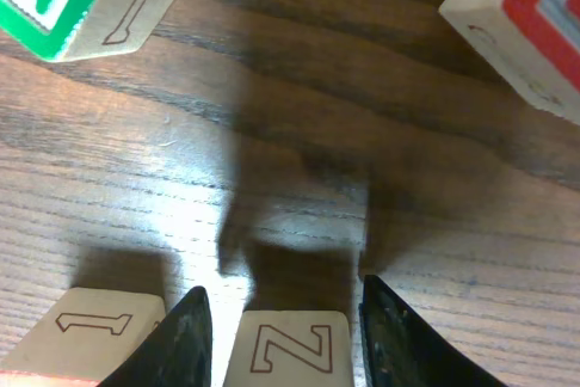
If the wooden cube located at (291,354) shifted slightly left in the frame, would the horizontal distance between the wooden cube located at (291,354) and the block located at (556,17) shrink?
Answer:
no
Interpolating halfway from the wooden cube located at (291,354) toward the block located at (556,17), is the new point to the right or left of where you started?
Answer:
right
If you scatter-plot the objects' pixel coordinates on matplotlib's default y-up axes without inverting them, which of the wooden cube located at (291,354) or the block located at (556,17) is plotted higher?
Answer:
the wooden cube
